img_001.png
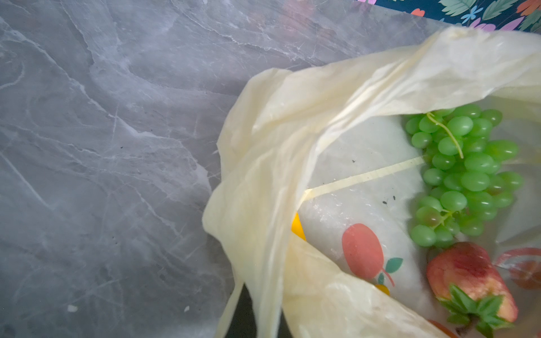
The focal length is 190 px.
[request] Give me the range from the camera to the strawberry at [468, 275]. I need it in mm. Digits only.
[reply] 150
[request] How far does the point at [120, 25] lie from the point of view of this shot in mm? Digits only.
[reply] 203
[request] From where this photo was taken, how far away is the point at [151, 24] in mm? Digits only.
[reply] 213
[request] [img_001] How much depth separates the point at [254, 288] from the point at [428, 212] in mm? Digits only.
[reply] 107
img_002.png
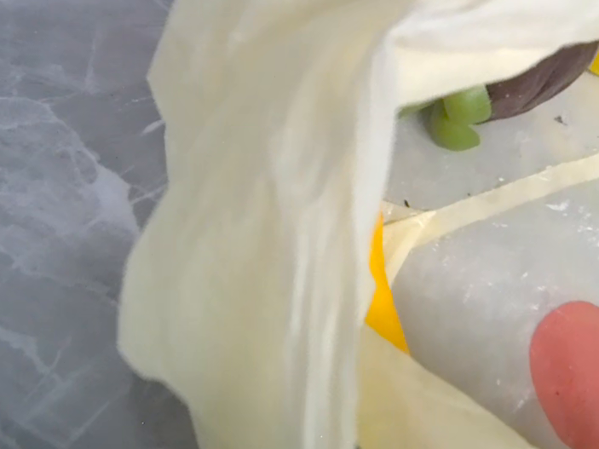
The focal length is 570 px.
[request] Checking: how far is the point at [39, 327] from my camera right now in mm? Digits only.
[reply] 167
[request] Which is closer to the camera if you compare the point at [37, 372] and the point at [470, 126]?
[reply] point at [37, 372]
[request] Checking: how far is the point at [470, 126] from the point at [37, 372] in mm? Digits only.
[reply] 148
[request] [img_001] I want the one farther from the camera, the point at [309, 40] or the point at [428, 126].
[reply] point at [309, 40]
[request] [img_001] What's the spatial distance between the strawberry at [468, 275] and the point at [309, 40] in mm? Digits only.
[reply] 291
